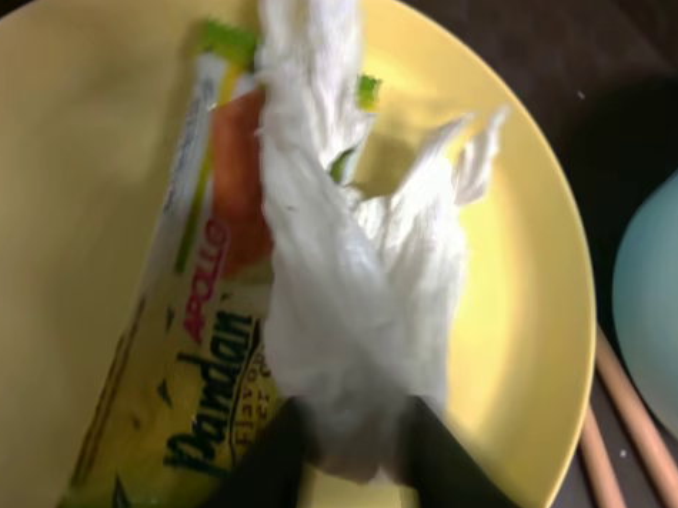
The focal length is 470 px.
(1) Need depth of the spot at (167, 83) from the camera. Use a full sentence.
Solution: The camera sees the spot at (167, 83) at a depth of 0.145 m.
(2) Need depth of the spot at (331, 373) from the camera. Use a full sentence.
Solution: The camera sees the spot at (331, 373) at a depth of 0.087 m.
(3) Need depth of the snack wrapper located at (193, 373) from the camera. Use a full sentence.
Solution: The camera sees the snack wrapper located at (193, 373) at a depth of 0.108 m.
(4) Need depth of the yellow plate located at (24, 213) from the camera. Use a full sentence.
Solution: The camera sees the yellow plate located at (24, 213) at a depth of 0.131 m.
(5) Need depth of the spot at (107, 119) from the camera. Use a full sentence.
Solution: The camera sees the spot at (107, 119) at a depth of 0.140 m.
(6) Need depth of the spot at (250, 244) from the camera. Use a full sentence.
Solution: The camera sees the spot at (250, 244) at a depth of 0.114 m.
